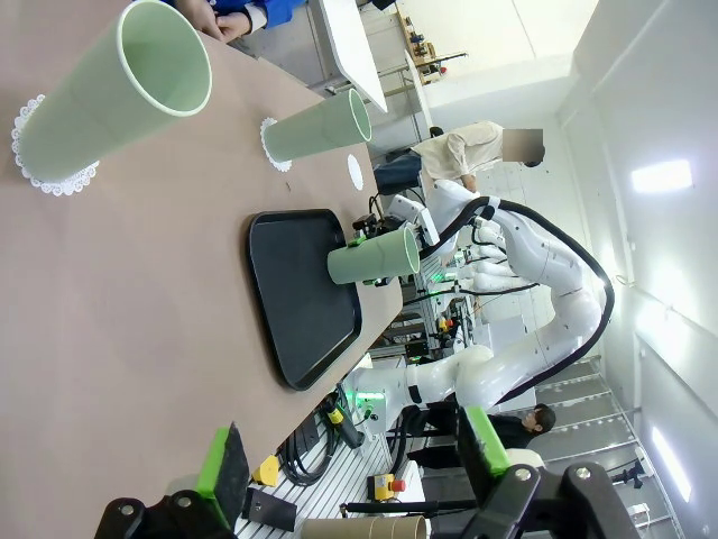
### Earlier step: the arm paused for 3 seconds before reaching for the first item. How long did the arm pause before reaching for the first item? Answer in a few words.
3 seconds

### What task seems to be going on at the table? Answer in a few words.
Moving cups between tray and coasters

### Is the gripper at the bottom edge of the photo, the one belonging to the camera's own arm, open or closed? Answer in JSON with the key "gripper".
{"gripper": "open"}

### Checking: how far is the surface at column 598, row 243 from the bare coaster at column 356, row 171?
About 3.90 m.

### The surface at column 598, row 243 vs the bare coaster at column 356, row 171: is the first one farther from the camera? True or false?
True.

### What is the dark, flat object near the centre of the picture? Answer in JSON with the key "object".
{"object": "black tray"}

